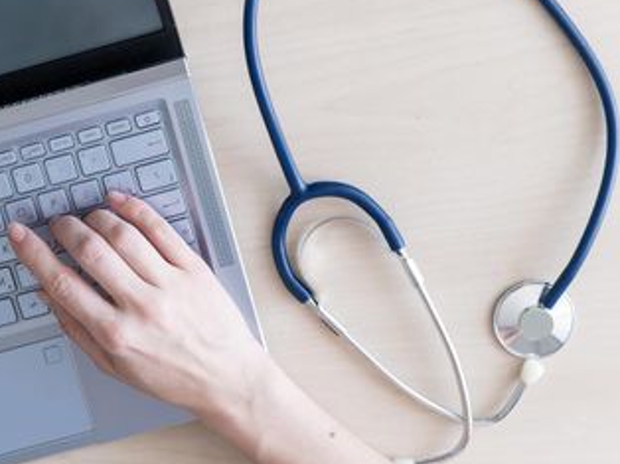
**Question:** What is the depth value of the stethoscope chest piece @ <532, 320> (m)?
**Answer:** Relative to the camera, the stethoscope chest piece @ <532, 320> sits at a depth of 0.882 m.

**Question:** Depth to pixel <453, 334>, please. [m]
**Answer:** From the lens, pixel <453, 334> is about 0.897 m away.

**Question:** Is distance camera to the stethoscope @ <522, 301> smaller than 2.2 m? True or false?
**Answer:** True

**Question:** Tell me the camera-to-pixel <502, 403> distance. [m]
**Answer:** Relative to the camera, pixel <502, 403> sits at a depth of 0.897 m.

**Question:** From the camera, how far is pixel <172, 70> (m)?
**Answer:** Seen from the camera, pixel <172, 70> lies at a depth of 0.859 m.

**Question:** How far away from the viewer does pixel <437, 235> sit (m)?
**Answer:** The z-distance from the camera to pixel <437, 235> is 0.892 m.

